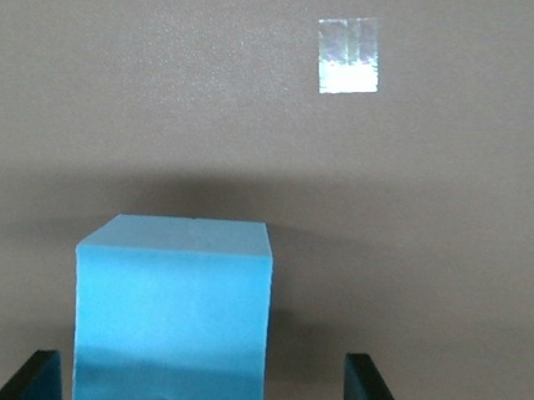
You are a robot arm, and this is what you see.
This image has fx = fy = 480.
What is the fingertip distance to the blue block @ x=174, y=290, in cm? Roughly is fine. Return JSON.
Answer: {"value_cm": 4}
